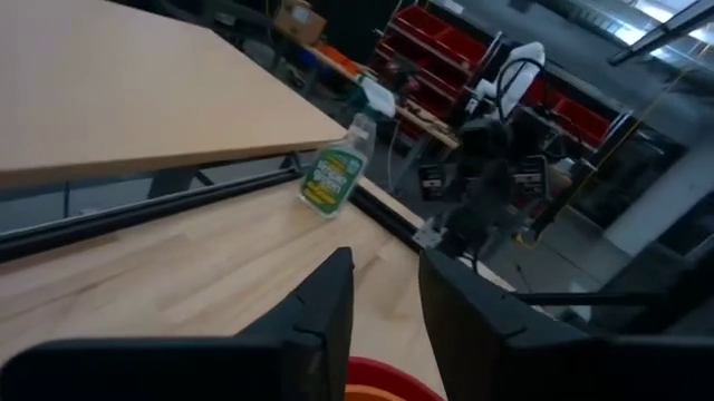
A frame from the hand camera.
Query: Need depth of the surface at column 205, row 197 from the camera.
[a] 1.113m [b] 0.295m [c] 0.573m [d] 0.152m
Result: c
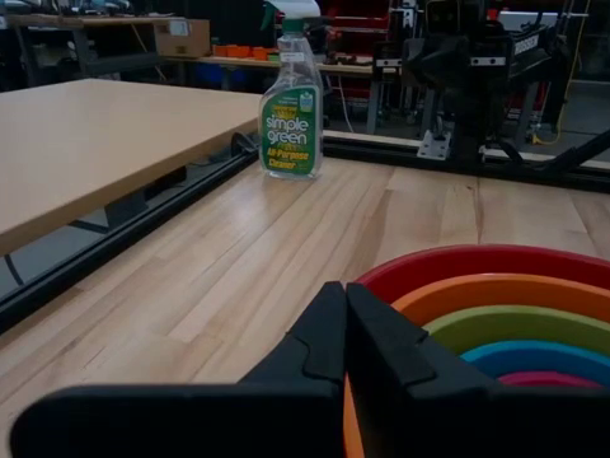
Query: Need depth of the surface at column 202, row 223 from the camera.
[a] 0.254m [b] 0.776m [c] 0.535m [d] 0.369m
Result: c
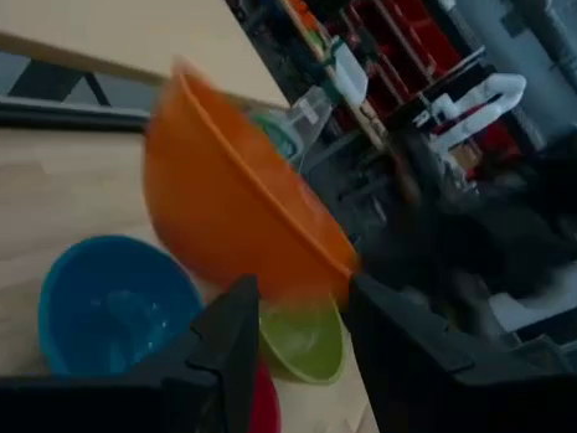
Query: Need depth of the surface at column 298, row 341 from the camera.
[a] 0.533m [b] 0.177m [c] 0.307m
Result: a
